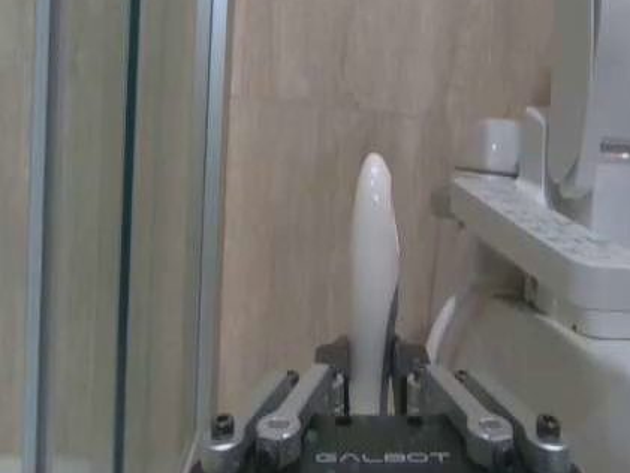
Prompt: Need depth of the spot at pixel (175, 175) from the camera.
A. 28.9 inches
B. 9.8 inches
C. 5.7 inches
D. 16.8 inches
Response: A

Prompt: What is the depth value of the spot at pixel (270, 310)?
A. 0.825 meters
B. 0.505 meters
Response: A

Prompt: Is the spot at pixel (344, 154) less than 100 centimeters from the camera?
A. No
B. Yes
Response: B

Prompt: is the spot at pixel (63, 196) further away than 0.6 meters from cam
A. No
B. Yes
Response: A

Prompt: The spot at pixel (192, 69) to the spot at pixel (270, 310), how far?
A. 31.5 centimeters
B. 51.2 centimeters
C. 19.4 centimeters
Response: A

